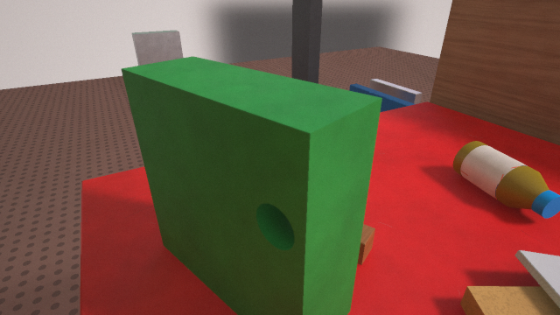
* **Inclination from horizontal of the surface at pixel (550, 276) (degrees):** 10 degrees
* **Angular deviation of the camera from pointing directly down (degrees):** 62 degrees
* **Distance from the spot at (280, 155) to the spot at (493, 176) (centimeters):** 36.2 centimeters
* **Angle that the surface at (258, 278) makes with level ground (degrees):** 90 degrees
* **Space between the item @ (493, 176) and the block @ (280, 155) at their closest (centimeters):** 25.4 centimeters
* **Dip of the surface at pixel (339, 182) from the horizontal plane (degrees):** 90 degrees
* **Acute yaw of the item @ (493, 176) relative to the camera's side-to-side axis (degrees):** 75 degrees
